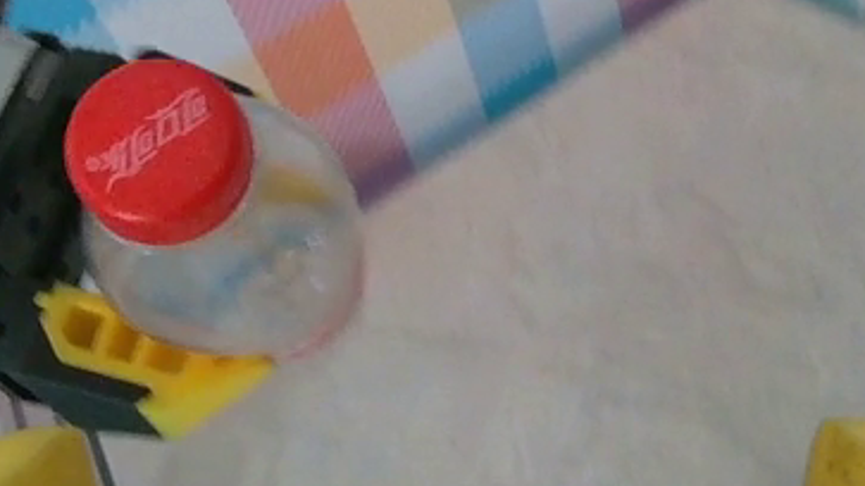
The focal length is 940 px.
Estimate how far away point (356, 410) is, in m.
0.665
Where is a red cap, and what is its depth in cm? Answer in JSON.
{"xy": [160, 139], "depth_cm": 16.3}
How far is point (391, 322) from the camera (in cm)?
71.6
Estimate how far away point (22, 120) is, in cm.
26.0
